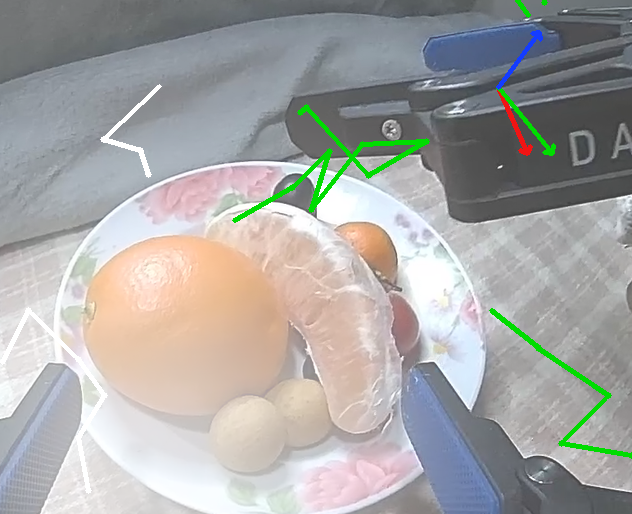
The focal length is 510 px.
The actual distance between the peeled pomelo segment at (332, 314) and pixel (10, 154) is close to 7 inches.
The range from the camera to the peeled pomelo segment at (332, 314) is 7 inches.
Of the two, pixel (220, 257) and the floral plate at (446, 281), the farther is the floral plate at (446, 281).
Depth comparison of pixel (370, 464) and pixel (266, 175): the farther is pixel (266, 175).
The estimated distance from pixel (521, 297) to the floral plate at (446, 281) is 3 inches.
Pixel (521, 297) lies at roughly 11 inches from the camera.
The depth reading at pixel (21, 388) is 7 inches.
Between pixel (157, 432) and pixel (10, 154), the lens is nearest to pixel (157, 432).
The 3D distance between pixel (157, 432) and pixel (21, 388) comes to 3 inches.
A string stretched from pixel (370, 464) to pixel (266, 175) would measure 6 inches.
